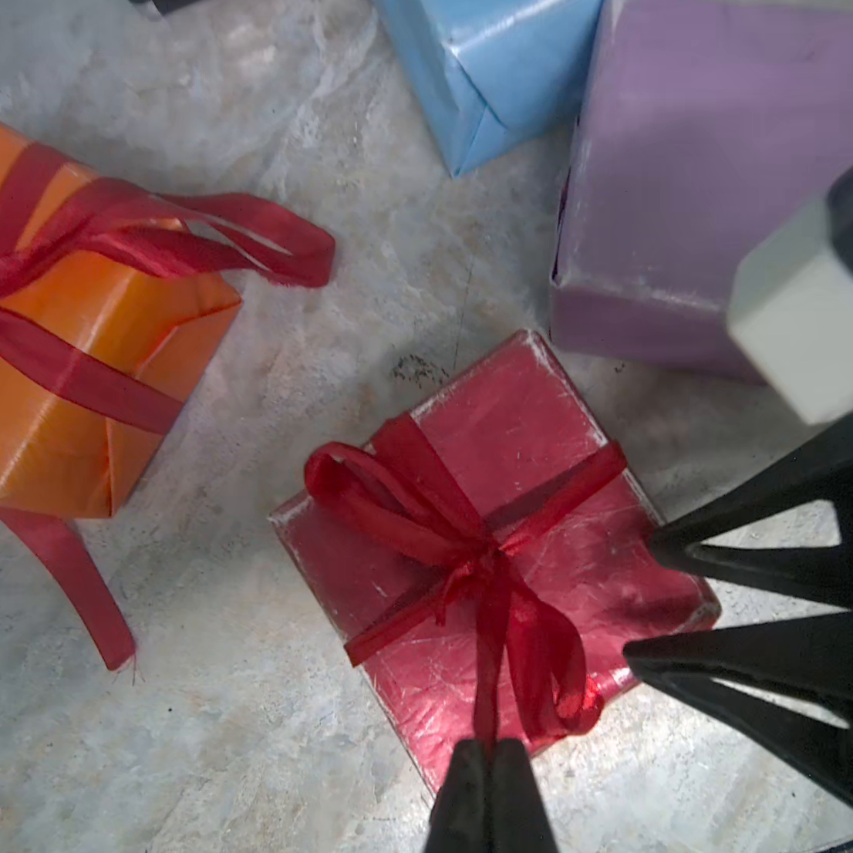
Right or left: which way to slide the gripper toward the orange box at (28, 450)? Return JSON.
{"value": "left"}
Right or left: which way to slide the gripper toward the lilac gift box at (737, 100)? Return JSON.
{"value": "right"}
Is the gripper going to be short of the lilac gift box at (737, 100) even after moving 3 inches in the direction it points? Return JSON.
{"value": true}
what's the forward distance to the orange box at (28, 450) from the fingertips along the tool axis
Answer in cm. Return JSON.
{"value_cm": 13.1}
